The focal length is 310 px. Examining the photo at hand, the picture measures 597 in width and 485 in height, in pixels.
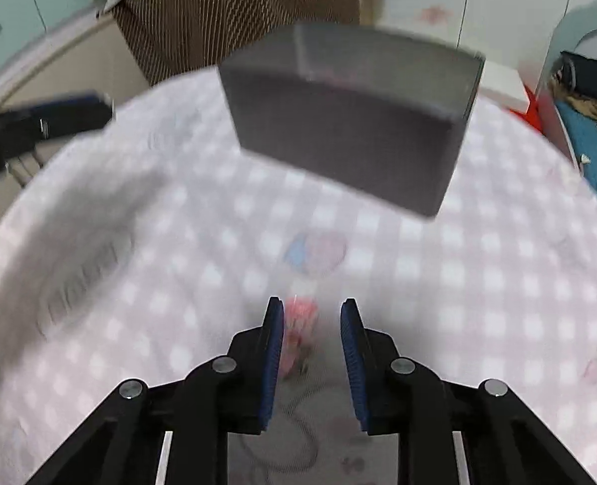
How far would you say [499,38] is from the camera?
31.77 inches

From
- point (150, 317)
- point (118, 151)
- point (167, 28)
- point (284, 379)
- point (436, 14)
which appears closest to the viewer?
point (284, 379)

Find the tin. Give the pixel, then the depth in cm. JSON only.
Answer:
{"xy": [350, 130], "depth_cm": 14.3}

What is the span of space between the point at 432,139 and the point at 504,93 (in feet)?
3.195

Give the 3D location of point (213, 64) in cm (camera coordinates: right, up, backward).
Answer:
(-20.4, 41.6, -62.2)

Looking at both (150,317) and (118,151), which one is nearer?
(150,317)

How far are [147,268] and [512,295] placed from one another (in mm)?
202

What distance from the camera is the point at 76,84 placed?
56.3 cm

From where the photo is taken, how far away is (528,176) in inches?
6.73

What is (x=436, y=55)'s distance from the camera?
143 millimetres

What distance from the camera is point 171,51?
0.655 metres

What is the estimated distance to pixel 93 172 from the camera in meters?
0.227

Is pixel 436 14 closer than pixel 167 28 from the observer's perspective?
No

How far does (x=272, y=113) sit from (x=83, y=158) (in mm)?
215

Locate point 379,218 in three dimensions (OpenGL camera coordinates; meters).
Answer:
(0.045, 0.013, -0.166)

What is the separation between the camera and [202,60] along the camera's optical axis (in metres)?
0.635

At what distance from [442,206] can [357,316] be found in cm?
10.1

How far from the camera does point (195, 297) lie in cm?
15.2
